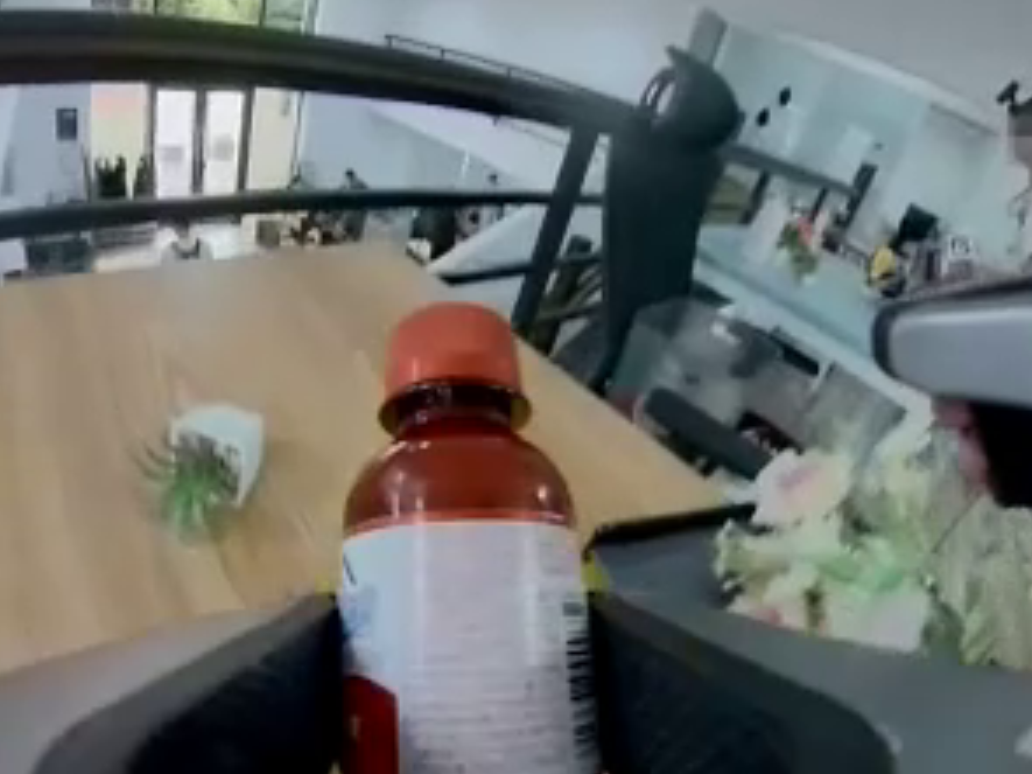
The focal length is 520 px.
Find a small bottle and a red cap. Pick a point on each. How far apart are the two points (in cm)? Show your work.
Small bottle: at (463, 639), depth ~ 7.4 cm
Red cap: at (456, 362), depth ~ 10.3 cm
Difference across the image ~ 4.2 cm
Depth difference = 10.3 - 7.4 = 2.9 cm
Total distance = sqrt(difference across the image**2 + depth difference**2) = sqrt(4.2**2 + 2.9**2) = 5.1 cm
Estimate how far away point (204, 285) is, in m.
0.544
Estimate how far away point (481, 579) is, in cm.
7.9
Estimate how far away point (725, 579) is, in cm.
26.7
